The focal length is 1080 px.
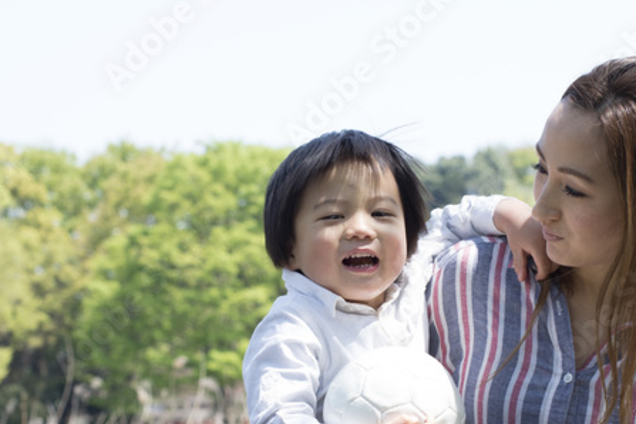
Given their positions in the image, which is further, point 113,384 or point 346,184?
point 113,384

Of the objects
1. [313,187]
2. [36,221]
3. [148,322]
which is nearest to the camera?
[313,187]

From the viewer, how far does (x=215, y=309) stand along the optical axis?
1188 inches

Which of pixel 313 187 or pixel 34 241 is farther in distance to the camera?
pixel 34 241

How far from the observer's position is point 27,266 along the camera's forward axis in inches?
1275

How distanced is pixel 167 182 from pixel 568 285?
99.2 ft

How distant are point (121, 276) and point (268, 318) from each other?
30385mm

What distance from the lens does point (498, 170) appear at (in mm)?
31957

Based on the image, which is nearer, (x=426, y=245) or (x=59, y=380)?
(x=426, y=245)

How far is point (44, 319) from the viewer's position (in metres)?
32.3

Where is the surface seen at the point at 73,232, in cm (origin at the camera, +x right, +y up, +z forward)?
(-863, -73, 3796)

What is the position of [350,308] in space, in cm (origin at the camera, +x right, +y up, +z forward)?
(6, -19, 216)

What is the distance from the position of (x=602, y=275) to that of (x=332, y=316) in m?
0.55

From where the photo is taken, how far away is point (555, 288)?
86.6 inches

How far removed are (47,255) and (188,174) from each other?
21.4 ft

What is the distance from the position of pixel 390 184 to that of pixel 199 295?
28.4 meters

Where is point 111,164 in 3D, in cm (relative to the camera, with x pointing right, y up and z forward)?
(-744, 171, 3901)

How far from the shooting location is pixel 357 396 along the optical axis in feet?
6.34

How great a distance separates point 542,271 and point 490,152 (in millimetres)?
31212

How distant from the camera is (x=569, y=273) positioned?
2.23 metres

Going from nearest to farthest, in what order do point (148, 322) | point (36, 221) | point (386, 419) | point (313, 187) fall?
point (386, 419) < point (313, 187) < point (148, 322) < point (36, 221)

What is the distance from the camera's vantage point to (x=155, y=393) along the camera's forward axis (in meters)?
29.7

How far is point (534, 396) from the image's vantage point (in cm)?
210
